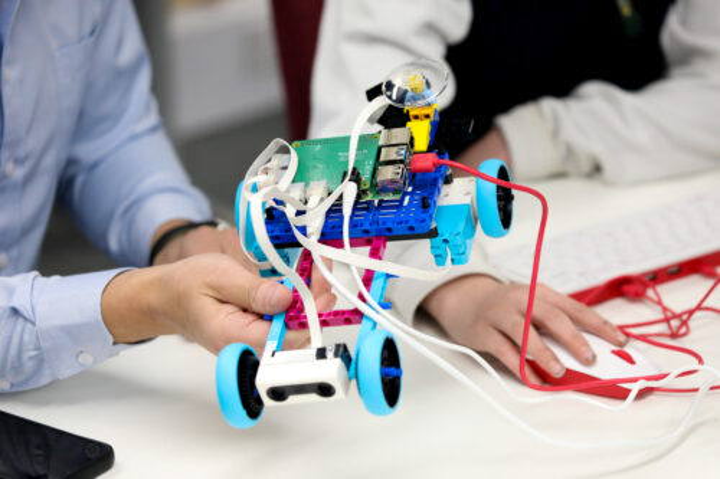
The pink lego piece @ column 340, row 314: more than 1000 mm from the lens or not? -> no
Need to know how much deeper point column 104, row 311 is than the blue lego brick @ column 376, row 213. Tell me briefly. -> My estimate is 124 mm.
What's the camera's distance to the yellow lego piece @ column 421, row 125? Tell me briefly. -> Close to 836 mm.
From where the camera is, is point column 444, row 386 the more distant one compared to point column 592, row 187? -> no
